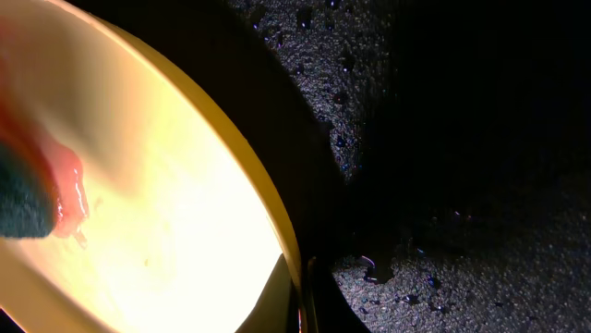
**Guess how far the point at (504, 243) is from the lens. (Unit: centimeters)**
7.7

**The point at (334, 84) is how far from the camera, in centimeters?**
7.7

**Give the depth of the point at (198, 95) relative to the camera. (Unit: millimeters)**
83

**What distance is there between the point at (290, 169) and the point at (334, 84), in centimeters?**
2.9

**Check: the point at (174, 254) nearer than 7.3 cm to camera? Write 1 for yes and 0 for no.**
0

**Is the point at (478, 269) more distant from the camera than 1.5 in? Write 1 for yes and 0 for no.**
1

